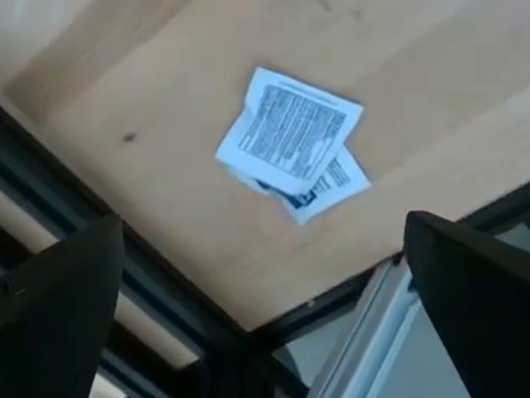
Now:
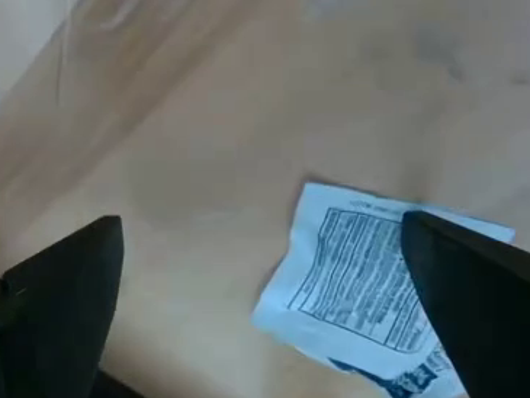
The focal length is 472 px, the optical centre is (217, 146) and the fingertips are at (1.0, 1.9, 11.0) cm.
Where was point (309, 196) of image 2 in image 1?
[258, 75]
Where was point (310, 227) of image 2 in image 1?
[256, 95]
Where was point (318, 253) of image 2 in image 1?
[259, 113]
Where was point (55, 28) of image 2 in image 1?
out of view
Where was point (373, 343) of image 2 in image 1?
[284, 172]
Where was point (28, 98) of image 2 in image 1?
[103, 5]
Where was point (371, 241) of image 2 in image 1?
[289, 108]
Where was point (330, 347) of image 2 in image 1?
[259, 174]
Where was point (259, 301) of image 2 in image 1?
[222, 141]
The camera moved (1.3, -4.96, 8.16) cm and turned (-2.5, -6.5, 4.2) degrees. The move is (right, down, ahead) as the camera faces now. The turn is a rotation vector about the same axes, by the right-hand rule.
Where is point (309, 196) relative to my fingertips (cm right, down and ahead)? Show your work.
Same point in image 1: (258, 75)
Lens distortion: small
Without the rotation = (258, 75) rotated by (2.5, 6.5, -4.2) degrees = (307, 48)
Shift in y = 48 - 196 = -148 px
Pixels from centre = 48 - 146 = -98 px
Depth = (focal length * move down - pixels from centre * move ahead) / shift = (472 * (-4.96) - (-98) * 8.16) / (-148) = (-2341.12 - (-799.68)) / (-148) = -1541.44 / (-148) = 10.4 cm
Right of the camera = (x - centre x) * depth / focal length = (309 - 217) * 10.4 / 472 = 2.0 cm
Down from the camera = (y - centre y) * depth / focal length = (196 - 146) * 10.4 / 472 = 1.1 cm
From the fingertips = (right, down, depth) - fingertips = (2.0, 1.1, 10.4) - (1.0, 1.9, 11.0) = (1.0, -0.8, -0.6) cm
Between the fingers? yes
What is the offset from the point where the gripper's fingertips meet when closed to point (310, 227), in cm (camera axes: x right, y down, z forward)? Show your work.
Same point in image 1: (256, 95)
Lens distortion: small
Without the rotation = (256, 95) rotated by (2.5, 6.5, -4.2) degrees = (306, 68)
Shift in y = 68 - 227 = -159 px
Pixels from centre = 68 - 146 = -78 px
Depth = (focal length * move down - pixels from centre * move ahead) / shift = (472 * (-4.96) - (-78) * 8.16) / (-159) = (-2341.12 - (-636.48)) / (-159) = -1704.64 / (-159) = 10.7 cm
Right of the camera = (x - centre x) * depth / focal length = (310 - 217) * 10.7 / 472 = 2.1 cm
Down from the camera = (y - centre y) * depth / focal length = (227 - 146) * 10.7 / 472 = 1.8 cm
From the fingertips = (right, down, depth) - fingertips = (2.1, 1.8, 10.7) - (1.0, 1.9, 11.0) = (1.1, -0.1, -0.3) cm
Between the fingers? yes
